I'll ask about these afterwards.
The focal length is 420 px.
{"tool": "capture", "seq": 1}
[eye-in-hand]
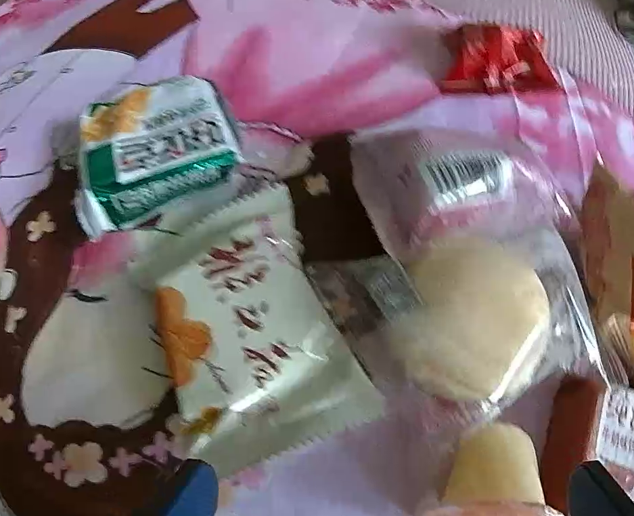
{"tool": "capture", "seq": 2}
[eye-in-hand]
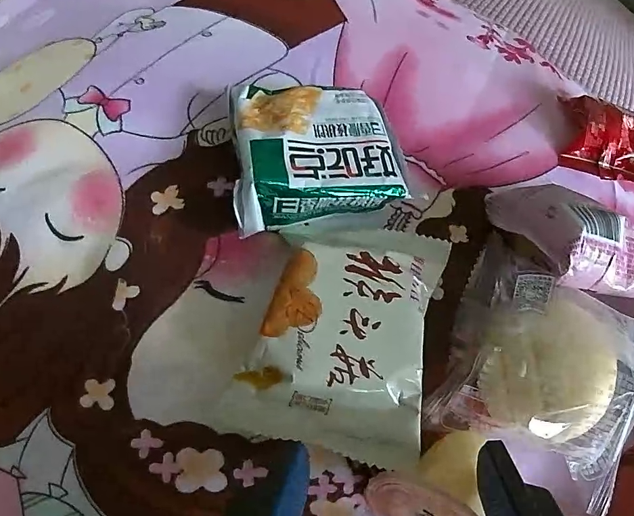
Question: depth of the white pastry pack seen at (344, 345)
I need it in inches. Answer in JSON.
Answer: {"value_in": 5.0}

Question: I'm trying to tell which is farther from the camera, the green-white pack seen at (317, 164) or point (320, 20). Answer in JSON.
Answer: {"value": "point (320, 20)"}

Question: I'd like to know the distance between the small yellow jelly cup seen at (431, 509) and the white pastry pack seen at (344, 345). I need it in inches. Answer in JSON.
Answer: {"value_in": 2.2}

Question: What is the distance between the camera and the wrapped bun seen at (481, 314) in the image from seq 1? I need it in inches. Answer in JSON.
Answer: {"value_in": 4.5}

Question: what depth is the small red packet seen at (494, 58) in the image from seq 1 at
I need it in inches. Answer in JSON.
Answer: {"value_in": 8.1}

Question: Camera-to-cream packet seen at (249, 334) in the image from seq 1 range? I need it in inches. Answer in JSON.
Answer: {"value_in": 5.0}

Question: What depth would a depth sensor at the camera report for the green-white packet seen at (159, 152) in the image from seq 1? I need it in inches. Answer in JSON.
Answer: {"value_in": 5.7}

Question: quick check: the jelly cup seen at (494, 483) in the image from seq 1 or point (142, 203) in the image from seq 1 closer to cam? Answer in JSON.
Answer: {"value": "jelly cup seen at (494, 483) in the image from seq 1"}

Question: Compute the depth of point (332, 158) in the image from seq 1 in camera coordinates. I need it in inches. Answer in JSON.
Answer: {"value_in": 7.2}

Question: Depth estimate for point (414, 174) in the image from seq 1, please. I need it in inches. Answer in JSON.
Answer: {"value_in": 5.6}

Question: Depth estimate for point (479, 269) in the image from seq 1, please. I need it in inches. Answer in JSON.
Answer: {"value_in": 4.6}

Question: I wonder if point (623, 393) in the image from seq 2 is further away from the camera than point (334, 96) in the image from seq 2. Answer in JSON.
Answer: {"value": false}

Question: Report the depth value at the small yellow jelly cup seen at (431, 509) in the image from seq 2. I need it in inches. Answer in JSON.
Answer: {"value_in": 4.0}

